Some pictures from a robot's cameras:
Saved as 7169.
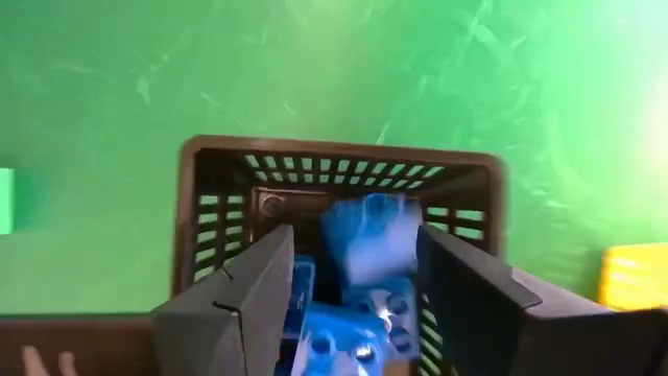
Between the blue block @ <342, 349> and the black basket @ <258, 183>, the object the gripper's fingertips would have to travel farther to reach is the black basket.
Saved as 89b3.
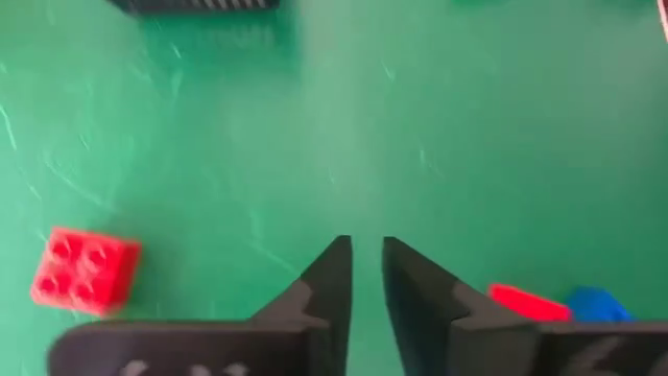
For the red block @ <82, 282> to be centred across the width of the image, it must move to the right.
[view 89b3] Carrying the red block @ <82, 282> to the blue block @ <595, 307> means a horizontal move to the right in the frame.
